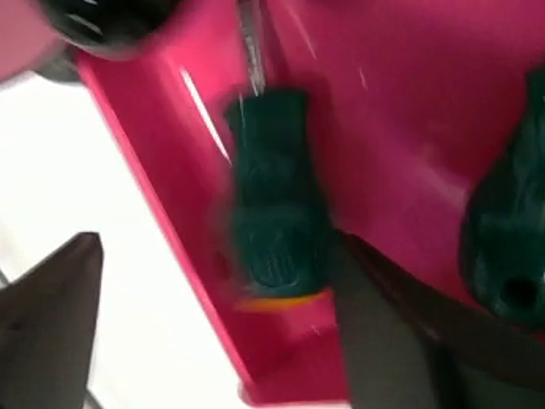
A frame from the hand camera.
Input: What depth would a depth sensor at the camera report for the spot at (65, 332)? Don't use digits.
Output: eleven centimetres
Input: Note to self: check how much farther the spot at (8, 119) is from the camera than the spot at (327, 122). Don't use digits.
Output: twenty-four centimetres
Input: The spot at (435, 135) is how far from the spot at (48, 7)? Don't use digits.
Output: eleven centimetres
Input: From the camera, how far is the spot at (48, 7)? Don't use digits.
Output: ten centimetres
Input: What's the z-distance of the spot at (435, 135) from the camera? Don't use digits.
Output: seventeen centimetres
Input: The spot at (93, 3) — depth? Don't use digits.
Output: ten centimetres
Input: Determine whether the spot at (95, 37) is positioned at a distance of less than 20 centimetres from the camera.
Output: yes
